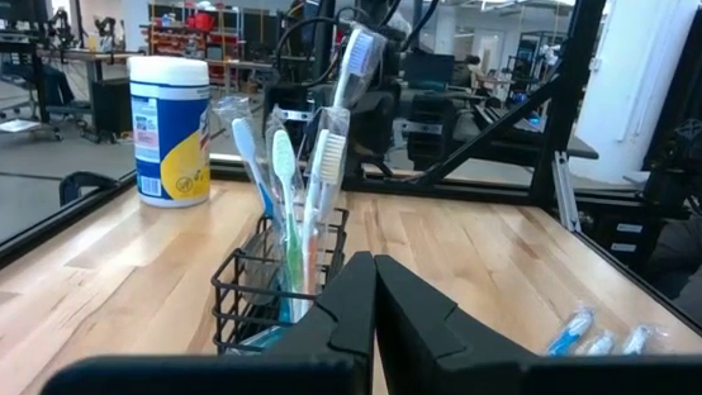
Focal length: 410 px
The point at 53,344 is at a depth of 32 centimetres.
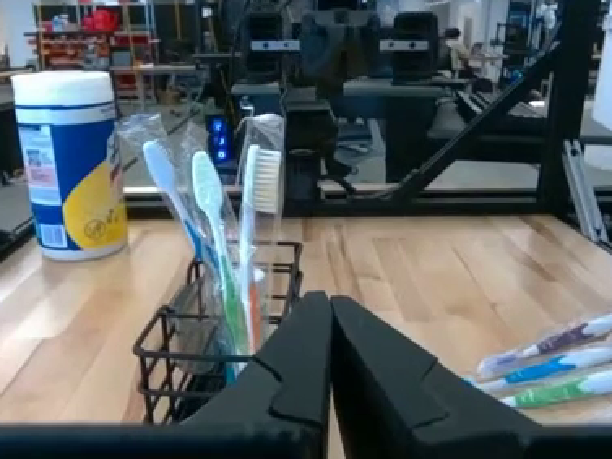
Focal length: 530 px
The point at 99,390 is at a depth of 38 centimetres.
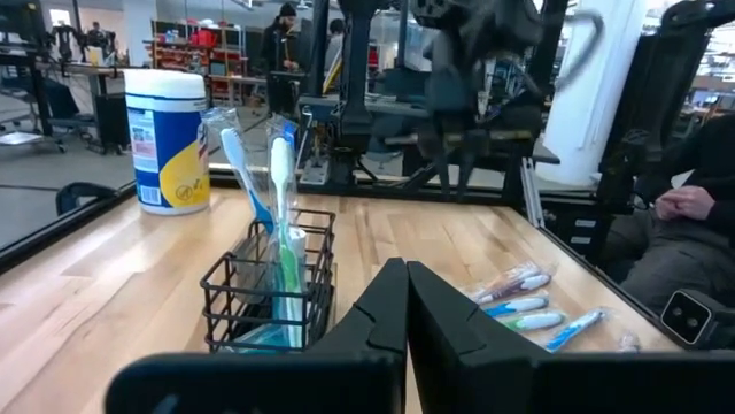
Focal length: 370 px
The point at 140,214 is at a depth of 56 centimetres.
